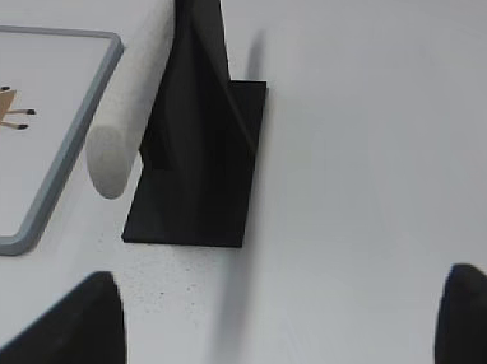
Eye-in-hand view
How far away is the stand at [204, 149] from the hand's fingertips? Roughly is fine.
about 12 in
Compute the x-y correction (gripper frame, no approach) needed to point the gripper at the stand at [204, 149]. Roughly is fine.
2 in left, 3 in down
